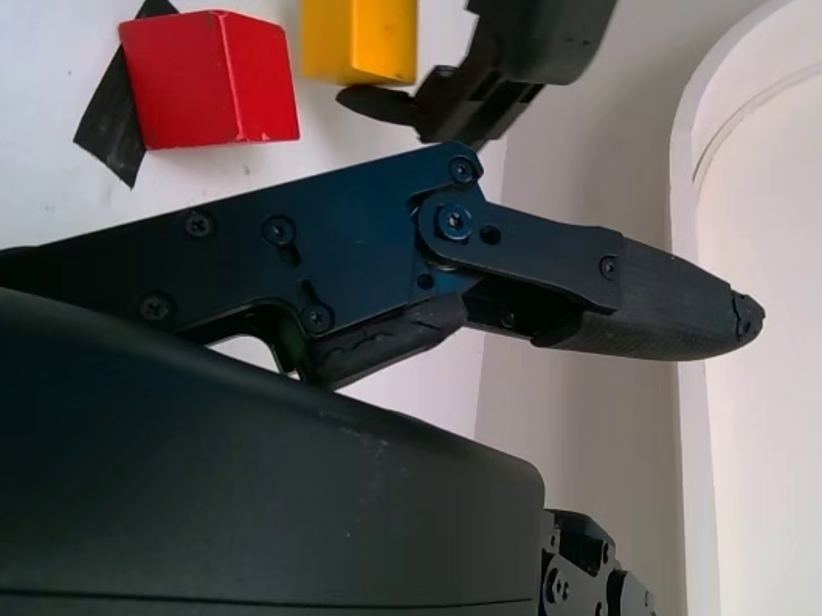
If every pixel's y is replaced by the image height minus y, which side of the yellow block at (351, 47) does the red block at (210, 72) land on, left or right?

Left

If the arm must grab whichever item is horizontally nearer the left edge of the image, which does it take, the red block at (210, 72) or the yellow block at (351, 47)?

The red block

